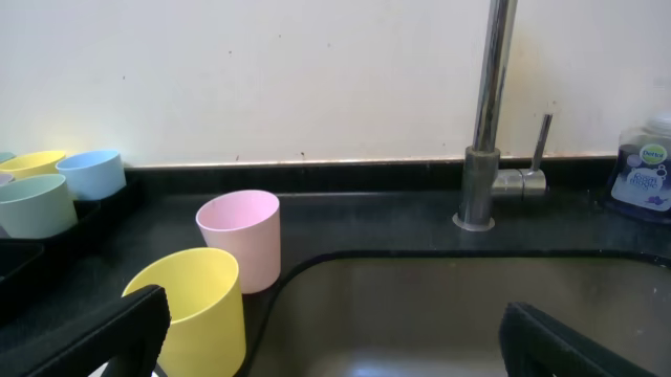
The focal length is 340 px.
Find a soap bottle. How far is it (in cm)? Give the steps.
Position in the image: (636, 195)
Endpoints: (637, 128), (637, 217)
Span in pixels = 217 - 128 = 89 px
Actual span ≈ 11.0 cm
Distance = focal length × actual span / span in pixels = 340 × 11.0 / 89 = 42.0 cm
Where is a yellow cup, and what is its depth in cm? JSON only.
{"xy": [196, 273], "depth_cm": 27.0}
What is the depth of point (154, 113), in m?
0.50
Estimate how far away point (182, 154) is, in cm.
52.8
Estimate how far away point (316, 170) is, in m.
0.51
